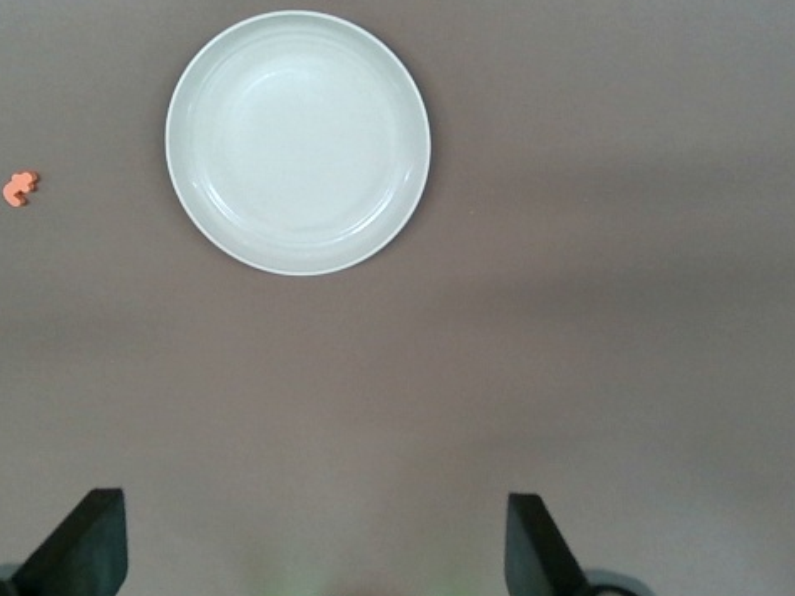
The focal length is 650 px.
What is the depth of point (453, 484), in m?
0.620
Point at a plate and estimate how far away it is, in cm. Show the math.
Pixel: (299, 135)
Opposite edges: (166, 142), (430, 142)
Apparent size = 430 - 166 = 264 px
Real size ≈ 19.8 cm
Distance from the camera = focal length * real size / apparent size = 650 * 19.8 / 264 = 48.8 cm
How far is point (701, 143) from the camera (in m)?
0.514
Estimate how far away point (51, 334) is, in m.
0.562
